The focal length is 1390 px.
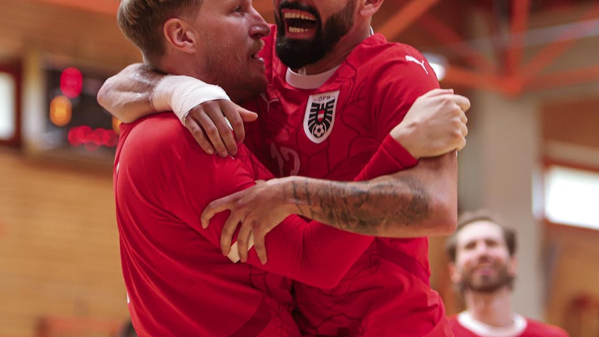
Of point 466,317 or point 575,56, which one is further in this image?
point 575,56

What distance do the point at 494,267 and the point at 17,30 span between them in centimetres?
1167

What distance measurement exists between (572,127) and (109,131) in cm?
977

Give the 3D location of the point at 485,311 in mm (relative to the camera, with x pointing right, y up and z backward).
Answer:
(1190, -911, -8882)

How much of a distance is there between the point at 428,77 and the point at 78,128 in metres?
14.8

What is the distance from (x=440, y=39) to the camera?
23.1 meters

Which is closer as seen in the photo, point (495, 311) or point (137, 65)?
point (137, 65)

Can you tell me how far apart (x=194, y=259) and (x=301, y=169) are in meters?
0.47

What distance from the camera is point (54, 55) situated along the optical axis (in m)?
19.0

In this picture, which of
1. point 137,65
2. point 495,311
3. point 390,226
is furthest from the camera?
point 495,311

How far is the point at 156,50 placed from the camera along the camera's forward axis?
4.78m

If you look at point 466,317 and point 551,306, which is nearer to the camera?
point 466,317

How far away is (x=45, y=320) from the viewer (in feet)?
61.3

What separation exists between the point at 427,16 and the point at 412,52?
60.7 feet

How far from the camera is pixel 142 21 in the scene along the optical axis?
15.5 ft

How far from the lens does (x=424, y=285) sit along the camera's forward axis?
4.59 meters

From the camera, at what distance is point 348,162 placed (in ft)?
14.9

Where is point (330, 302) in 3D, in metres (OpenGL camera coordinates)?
(0.10, -0.43, -4.51)

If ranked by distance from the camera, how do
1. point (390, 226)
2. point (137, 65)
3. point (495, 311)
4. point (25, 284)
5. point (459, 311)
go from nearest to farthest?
point (390, 226), point (137, 65), point (495, 311), point (25, 284), point (459, 311)

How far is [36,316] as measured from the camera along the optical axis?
1866cm

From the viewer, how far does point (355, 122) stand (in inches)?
179

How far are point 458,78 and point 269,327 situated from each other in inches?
674

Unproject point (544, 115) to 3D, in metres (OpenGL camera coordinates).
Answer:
(4.41, 0.95, -25.06)
